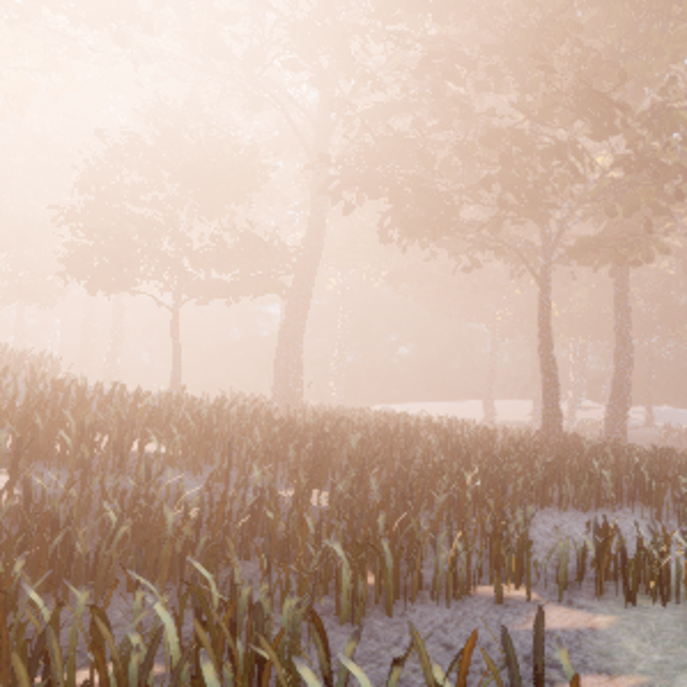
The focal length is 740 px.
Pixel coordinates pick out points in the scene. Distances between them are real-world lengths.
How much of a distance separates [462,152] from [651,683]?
23.7 metres

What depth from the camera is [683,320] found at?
56.5m

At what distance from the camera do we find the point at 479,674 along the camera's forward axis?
6.93 meters

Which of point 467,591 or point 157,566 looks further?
point 157,566

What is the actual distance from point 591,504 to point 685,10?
20.6 meters

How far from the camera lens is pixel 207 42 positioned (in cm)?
3550

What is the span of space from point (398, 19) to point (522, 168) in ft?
28.4

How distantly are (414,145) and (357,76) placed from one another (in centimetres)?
770

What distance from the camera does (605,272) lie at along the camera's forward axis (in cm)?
5620

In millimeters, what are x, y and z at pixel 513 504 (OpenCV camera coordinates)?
(3907, 3662, 15977)

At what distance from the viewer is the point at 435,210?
2906 cm

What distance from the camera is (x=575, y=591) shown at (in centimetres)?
1022

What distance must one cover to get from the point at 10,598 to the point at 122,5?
78.4 feet

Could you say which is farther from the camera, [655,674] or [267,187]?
[267,187]

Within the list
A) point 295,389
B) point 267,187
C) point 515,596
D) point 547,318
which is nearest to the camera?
point 515,596

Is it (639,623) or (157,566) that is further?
(157,566)

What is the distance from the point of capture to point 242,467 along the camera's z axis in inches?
599

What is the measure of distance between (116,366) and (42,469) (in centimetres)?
4646

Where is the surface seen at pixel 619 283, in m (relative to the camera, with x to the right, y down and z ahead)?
(15.67, -3.37, 39.73)

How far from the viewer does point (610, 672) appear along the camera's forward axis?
6702 millimetres

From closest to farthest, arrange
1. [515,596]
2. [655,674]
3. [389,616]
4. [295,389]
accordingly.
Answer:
[655,674] < [389,616] < [515,596] < [295,389]

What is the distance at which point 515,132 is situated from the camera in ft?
86.0

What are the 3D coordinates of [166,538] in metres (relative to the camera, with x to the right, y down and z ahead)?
(-2.23, 2.64, 10.25)
